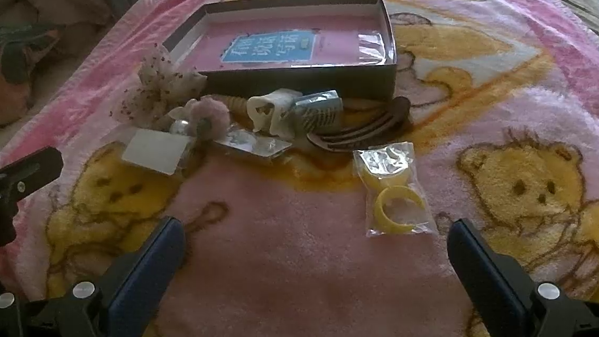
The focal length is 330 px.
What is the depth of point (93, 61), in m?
0.486
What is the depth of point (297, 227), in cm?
22.7
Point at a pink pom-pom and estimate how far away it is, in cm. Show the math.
Position in the image: (208, 116)
Opposite edges: (204, 96), (213, 140)
Apparent size = √((213 − 204)² + (140 − 96)²) = 45 px
Real size ≈ 4.0 cm
Depth = focal length × real size / apparent size = 330 × 4.0 / 45 = 29.3 cm
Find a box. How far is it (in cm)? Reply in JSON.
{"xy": [252, 47], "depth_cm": 43.8}
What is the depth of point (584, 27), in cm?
46.3
